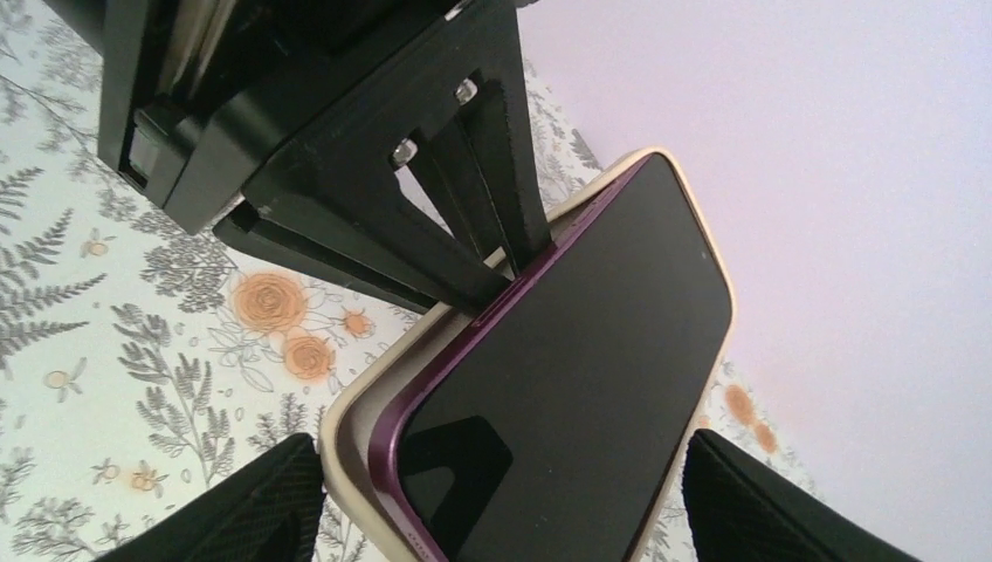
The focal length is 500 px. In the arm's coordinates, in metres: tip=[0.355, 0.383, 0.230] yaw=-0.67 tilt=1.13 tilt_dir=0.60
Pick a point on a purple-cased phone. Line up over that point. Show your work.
Purple-cased phone: at (384, 445)
Where the gripper would land: (506, 465)
Gap right in the picture ~ -0.026 m
Gap up in the picture ~ -0.001 m
Picture right, in the arm's axes = (cos(yaw), sin(yaw)) = (cos(-0.67), sin(-0.67)) = (0.784, -0.621)
Picture up, in the arm's axes = (-sin(yaw), cos(yaw)) = (0.621, 0.784)
Move = gap right * picture right + gap up * picture up = -0.026 * (0.784, -0.621) + (-0.001) * (0.621, 0.784) = (-0.021, 0.015) m
Goal = tip + move = (0.355, 0.383) + (-0.021, 0.015) = (0.334, 0.398) m
Length of the move = sqrt((-0.021)**2 + 0.015**2) = 0.026 m
Lined up already (within 0.02 m)? 0.026 >= 0.02, so no
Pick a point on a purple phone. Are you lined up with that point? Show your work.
Purple phone: at (528, 433)
Where the gripper would land: (506, 465)
Gap right in the picture ~ 0.005 m
Gap up in the picture ~ 0.008 m
Picture right, in the arm's axes = (cos(yaw), sin(yaw)) = (cos(-0.67), sin(-0.67)) = (0.784, -0.621)
Picture up, in the arm's axes = (-sin(yaw), cos(yaw)) = (0.621, 0.784)
Move = gap right * picture right + gap up * picture up = 0.005 * (0.784, -0.621) + 0.008 * (0.621, 0.784) = (0.009, 0.003) m
Goal = tip + move = (0.355, 0.383) + (0.009, 0.003) = (0.364, 0.386) m
Length of the move = sqrt(0.009**2 + 0.003**2) = 0.009 m
Lined up (within 0.02 m)? 0.009 < 0.02, so yes
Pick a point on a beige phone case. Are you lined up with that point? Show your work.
Beige phone case: at (352, 415)
Where the gripper would land: (506, 465)
Gap right in the picture ~ -0.028 m
Gap up in the picture ~ 0.007 m
Picture right, in the arm's axes = (cos(yaw), sin(yaw)) = (cos(-0.67), sin(-0.67)) = (0.784, -0.621)
Picture up, in the arm's axes = (-sin(yaw), cos(yaw)) = (0.621, 0.784)
Move = gap right * picture right + gap up * picture up = -0.028 * (0.784, -0.621) + 0.007 * (0.621, 0.784) = (-0.018, 0.023) m
Goal = tip + move = (0.355, 0.383) + (-0.018, 0.023) = (0.337, 0.406) m
Length of the move = sqrt((-0.018)**2 + 0.023**2) = 0.029 m
Lined up (within 0.02 m)? 0.029 >= 0.02, so no
